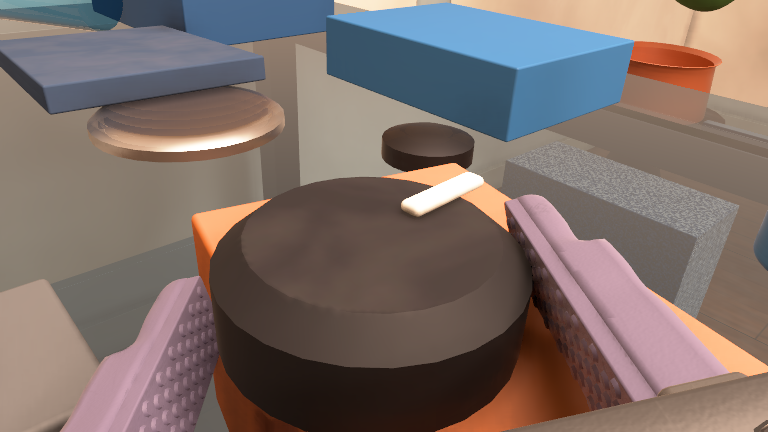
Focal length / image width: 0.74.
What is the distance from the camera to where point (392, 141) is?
1.339 feet

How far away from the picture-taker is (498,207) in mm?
188

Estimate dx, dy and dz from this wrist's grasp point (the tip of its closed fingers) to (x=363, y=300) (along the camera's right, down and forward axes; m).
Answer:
(0.003, 0.001, -0.049)

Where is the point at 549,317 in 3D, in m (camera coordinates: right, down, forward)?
(0.035, 0.022, 0.123)

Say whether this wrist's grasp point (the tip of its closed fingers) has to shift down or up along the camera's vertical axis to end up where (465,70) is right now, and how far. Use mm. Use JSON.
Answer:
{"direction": "up", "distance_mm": 132}

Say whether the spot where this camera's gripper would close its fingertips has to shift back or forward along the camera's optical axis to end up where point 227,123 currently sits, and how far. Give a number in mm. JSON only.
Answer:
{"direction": "forward", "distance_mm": 279}

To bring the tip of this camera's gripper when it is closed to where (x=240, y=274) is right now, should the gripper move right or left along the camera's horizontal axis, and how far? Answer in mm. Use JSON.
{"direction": "left", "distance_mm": 21}

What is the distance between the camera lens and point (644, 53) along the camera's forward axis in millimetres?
1492

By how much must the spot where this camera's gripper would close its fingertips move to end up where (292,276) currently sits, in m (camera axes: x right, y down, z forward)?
(-0.011, -0.003, -0.043)

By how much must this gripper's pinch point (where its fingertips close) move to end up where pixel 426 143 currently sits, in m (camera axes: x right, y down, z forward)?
(0.036, -0.065, 0.248)

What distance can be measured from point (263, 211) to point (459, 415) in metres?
0.061

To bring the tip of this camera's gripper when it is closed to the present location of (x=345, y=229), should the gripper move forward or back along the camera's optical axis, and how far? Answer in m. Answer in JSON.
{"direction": "back", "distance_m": 0.027}

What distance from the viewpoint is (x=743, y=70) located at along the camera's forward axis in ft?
8.395

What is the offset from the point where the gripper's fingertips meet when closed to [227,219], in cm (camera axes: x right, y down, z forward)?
(-4.1, -1.3, 2.3)

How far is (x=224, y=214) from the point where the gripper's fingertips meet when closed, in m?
0.052

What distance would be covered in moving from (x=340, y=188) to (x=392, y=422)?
0.197 ft

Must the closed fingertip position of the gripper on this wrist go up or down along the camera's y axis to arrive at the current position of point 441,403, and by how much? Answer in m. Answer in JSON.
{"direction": "down", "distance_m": 0.020}

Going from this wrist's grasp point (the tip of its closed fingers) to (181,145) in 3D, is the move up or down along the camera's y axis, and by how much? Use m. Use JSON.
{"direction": "up", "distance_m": 0.063}

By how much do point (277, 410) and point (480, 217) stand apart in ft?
0.199

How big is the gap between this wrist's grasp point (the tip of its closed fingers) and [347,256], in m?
0.037
